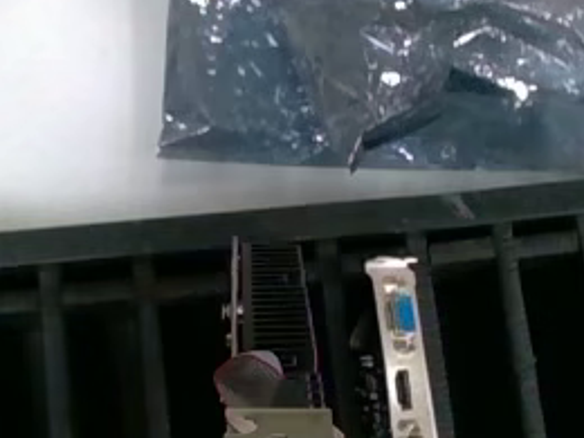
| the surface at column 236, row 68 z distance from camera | 51 centimetres |
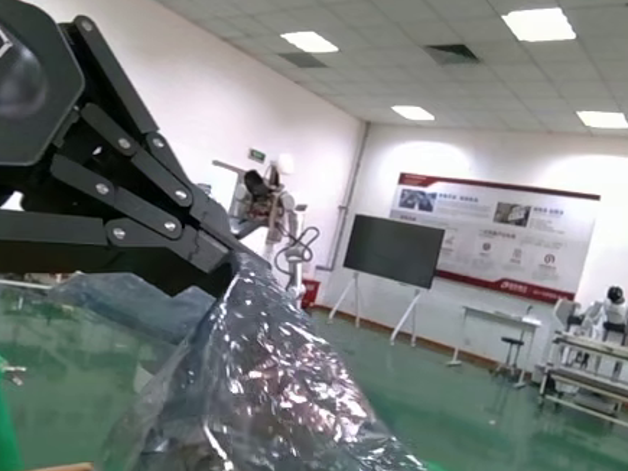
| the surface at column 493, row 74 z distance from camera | 753 centimetres |
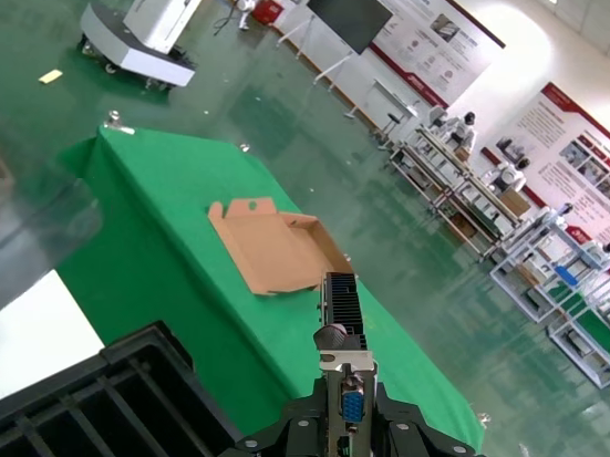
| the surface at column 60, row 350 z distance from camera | 56 centimetres |
